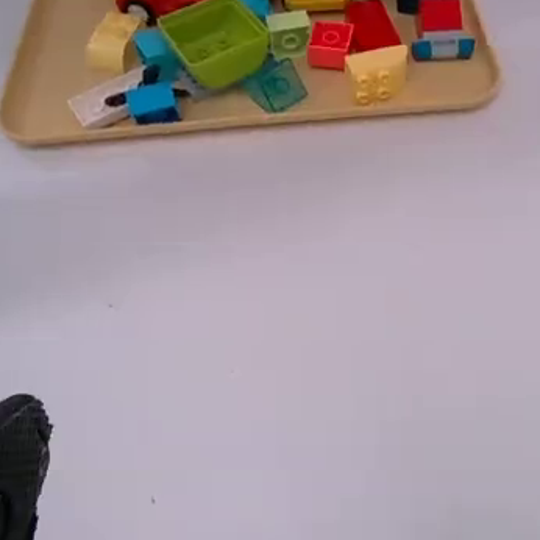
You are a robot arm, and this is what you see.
[request] Does the red block at x=330, y=44 come in narrower than 1.5 centimeters?
[reply] No.
[request] To place the tray at x=228, y=119 at the red block at x=330, y=44, which direction across the image would it travel, left or right?
[reply] right
[request] Compared with 9 centimeters, is the pale yellow block at x=376, y=74 wider?
[reply] No.
[request] Which way across the photo must the tray at x=228, y=119 be dragged so that it reaches the pale yellow block at x=376, y=74? Answer right or left.
[reply] right
